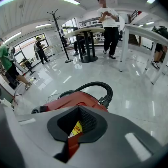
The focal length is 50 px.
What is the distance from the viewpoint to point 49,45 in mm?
3352

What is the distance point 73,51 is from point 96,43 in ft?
4.86

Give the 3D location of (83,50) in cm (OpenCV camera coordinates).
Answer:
(1.2, -119.8, 160.8)

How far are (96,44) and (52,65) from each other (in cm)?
271.0

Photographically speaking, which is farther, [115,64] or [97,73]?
[115,64]

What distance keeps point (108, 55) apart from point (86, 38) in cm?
86.2

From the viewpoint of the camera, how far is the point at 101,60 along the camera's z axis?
3.813 ft

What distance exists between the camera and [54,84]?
83.4cm

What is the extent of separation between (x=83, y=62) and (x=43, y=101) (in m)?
1.21

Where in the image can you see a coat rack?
(55, 20)

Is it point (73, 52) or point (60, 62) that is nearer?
point (60, 62)

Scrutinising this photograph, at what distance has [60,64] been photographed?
4.859 feet

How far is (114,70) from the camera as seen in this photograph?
2.704 ft

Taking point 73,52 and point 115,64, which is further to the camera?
point 73,52

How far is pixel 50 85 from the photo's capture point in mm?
842

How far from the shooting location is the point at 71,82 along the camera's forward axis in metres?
0.78

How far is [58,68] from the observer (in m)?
1.29

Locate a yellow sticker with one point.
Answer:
(77, 128)

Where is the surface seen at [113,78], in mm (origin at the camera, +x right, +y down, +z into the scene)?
(453, -90, 703)
